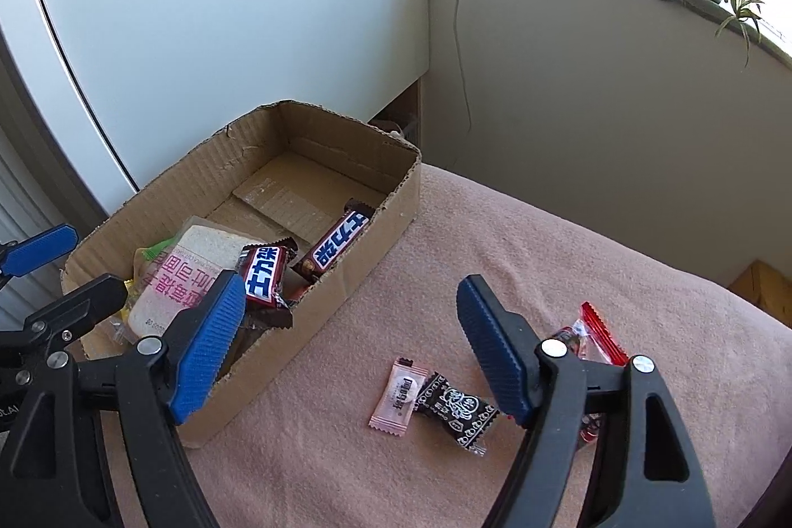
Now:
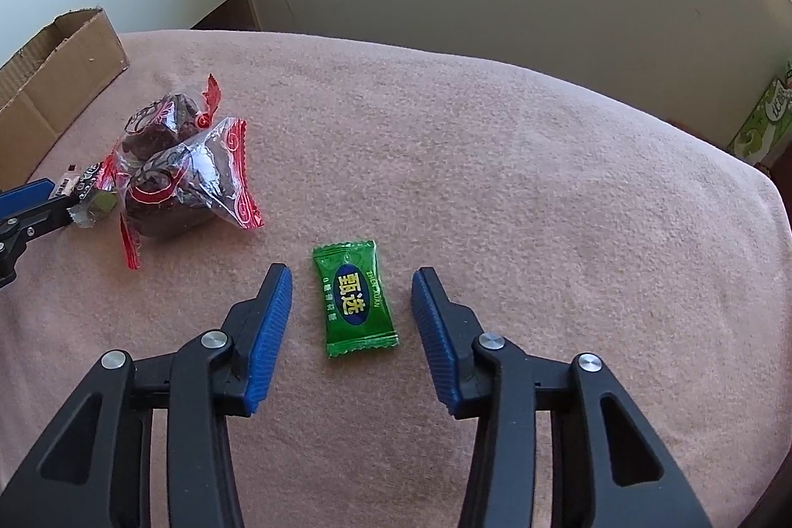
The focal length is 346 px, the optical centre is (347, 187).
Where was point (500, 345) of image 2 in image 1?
on the gripper
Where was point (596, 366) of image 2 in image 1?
on the gripper
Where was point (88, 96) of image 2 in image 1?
[384, 254]
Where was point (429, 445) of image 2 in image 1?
out of view
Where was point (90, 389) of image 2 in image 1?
on the gripper
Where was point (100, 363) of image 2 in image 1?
on the gripper
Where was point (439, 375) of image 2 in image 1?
on the gripper
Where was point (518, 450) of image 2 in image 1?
on the gripper
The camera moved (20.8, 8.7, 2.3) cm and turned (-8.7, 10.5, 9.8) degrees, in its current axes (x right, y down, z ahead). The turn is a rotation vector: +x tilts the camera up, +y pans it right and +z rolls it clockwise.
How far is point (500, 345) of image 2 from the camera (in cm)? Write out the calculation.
Match in image 1: it moves with the camera, so can't triangulate
Estimated depth ≈ 7.1 cm
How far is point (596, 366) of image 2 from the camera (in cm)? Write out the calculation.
Match in image 1: it moves with the camera, so can't triangulate
Estimated depth ≈ 5.8 cm
